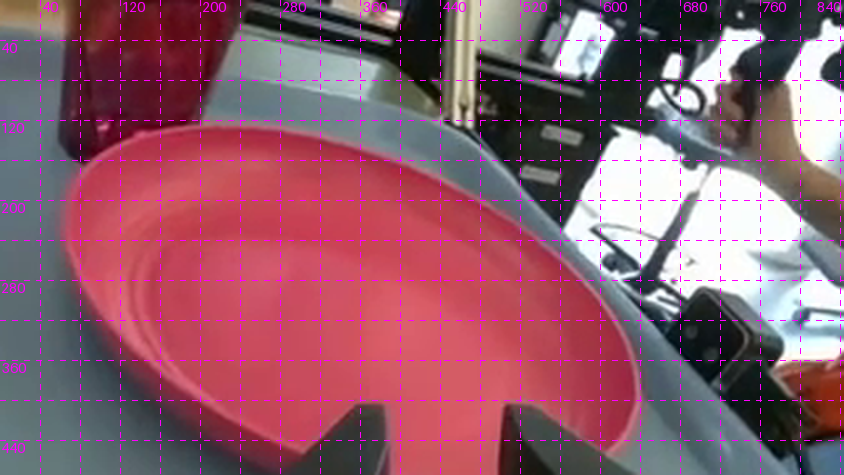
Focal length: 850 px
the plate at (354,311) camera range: 384 mm
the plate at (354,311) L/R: left
